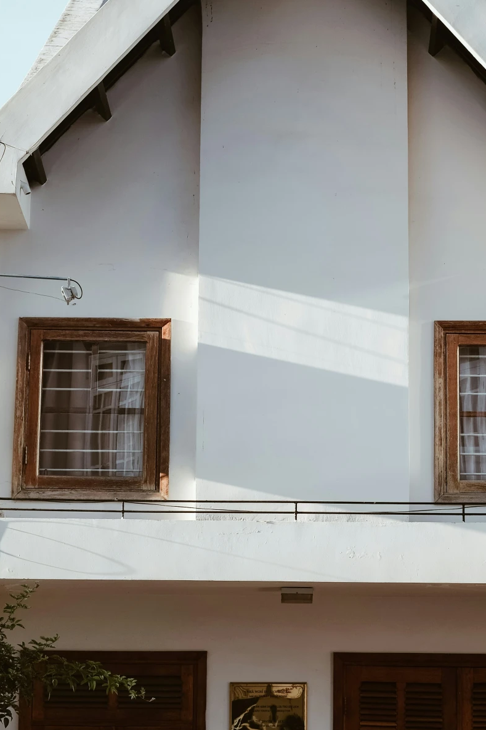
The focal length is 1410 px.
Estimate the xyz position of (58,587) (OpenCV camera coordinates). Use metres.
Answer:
(-1.42, 1.71, 10.95)

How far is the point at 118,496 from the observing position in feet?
36.5

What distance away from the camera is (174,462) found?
1119cm

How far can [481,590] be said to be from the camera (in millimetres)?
10959

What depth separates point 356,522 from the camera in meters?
10.4

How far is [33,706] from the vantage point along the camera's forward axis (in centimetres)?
1146

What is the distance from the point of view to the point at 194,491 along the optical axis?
1101 cm

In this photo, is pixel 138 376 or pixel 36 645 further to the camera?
pixel 138 376

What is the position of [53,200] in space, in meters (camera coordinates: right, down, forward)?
(-1.53, -1.33, 11.62)

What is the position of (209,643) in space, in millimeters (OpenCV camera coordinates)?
(-269, 2249, 11409)

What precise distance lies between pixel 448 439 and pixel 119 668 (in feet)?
10.6

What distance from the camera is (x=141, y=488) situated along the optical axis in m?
11.1

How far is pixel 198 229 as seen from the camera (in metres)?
11.5

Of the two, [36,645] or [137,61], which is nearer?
[36,645]

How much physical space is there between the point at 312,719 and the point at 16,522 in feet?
9.62

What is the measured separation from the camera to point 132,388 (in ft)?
37.4

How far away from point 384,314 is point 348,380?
609 millimetres

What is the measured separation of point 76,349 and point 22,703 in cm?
285

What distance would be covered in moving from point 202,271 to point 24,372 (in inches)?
63.6

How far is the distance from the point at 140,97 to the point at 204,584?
4129 millimetres
